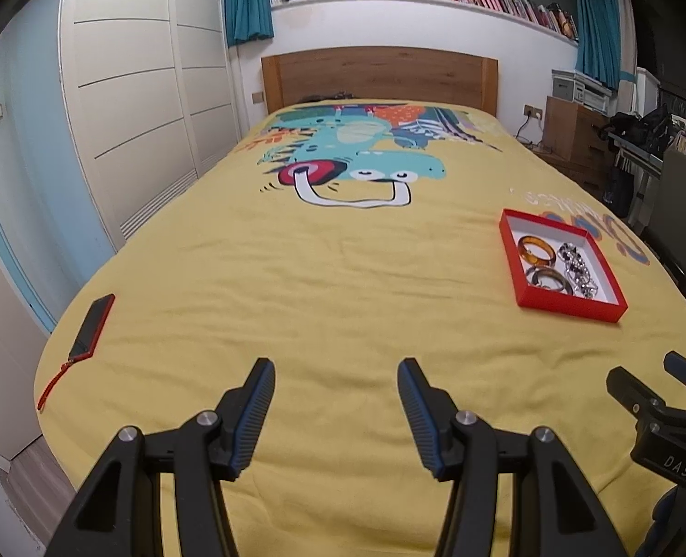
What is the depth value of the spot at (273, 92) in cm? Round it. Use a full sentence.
In camera coordinates, the spot at (273, 92) has a depth of 157 centimetres.
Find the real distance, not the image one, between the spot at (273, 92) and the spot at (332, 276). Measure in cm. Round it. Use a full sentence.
A straight line from the spot at (273, 92) to the spot at (332, 276) would be 178 centimetres long.
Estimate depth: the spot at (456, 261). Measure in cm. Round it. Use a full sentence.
Along the camera's viewing axis, the spot at (456, 261) is 40 centimetres out.
